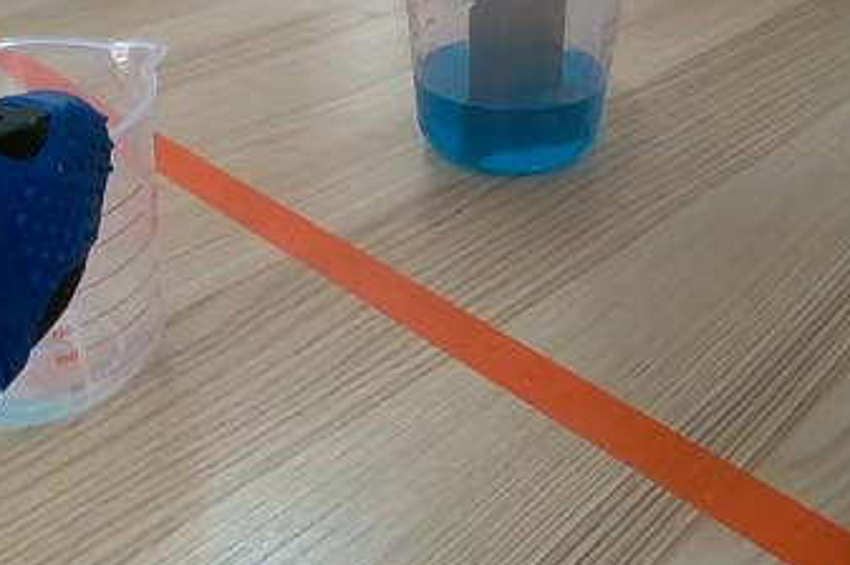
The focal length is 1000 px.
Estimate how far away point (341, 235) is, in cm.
35.8
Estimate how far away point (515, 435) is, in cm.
26.8
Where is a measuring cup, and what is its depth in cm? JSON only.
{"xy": [518, 122], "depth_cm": 38.3}
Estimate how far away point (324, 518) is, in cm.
24.2
